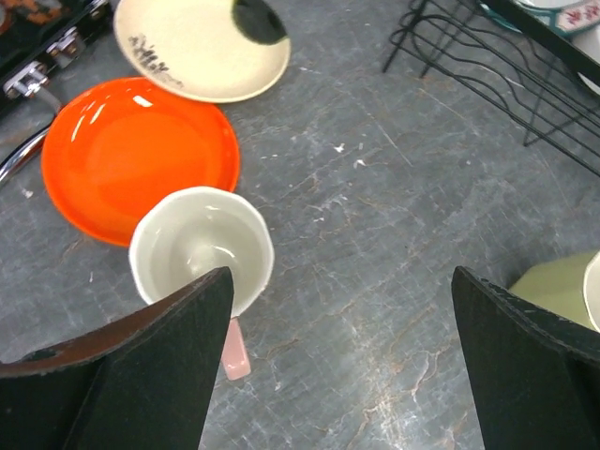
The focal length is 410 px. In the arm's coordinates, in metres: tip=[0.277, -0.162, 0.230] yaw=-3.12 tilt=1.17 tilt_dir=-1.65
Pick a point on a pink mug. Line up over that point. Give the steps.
Pink mug: at (202, 233)
Going straight down, the gripper lands at: (283, 314)
Gap right in the picture ≈ -0.065 m
Gap up in the picture ≈ 0.046 m
Picture right, in the arm's axes = (cos(yaw), sin(yaw)) = (cos(-3.12), sin(-3.12)) = (-1.000, -0.022)
Picture up, in the arm's axes = (-sin(yaw), cos(yaw)) = (0.022, -1.000)
Move = gap right × picture right + gap up × picture up = -0.065 × (-1.000, -0.022) + 0.046 × (0.022, -1.000) = (0.066, -0.045) m
Target = tip + move = (0.277, -0.162) + (0.066, -0.045) = (0.343, -0.207) m
Distance to move = √(0.066² + (-0.045)²) = 0.080 m
Lined up already (within 0.02 m)? 0.080 ≥ 0.02, so no
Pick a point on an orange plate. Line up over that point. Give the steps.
Orange plate: at (141, 144)
Going straight down, the gripper lands at: (283, 314)
Gap right in the picture ≈ -0.129 m
Gap up in the picture ≈ 0.139 m
Picture right, in the arm's axes = (cos(yaw), sin(yaw)) = (cos(-3.12), sin(-3.12)) = (-1.000, -0.022)
Picture up, in the arm's axes = (-sin(yaw), cos(yaw)) = (0.022, -1.000)
Move = gap right × picture right + gap up × picture up = -0.129 × (-1.000, -0.022) + 0.139 × (0.022, -1.000) = (0.132, -0.136) m
Target = tip + move = (0.277, -0.162) + (0.132, -0.136) = (0.409, -0.298) m
Distance to move = √(0.132² + (-0.136)²) = 0.190 m
Lined up already (within 0.02 m)? 0.190 ≥ 0.02, so no
